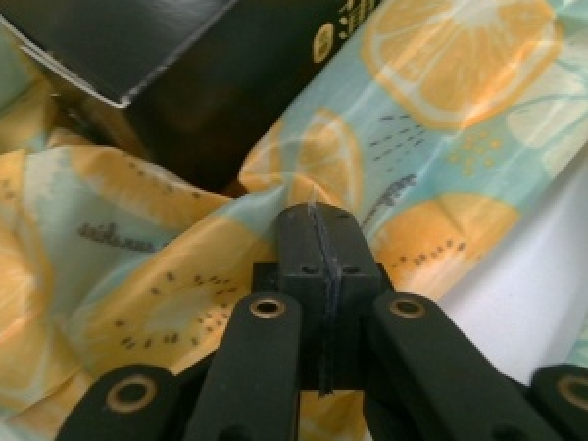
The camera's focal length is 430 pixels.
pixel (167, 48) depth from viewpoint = 8.2 cm
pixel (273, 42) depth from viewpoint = 10.1 cm
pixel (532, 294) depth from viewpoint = 11.1 cm
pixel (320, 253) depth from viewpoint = 7.9 cm
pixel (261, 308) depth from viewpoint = 7.0 cm
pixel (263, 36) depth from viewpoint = 9.7 cm
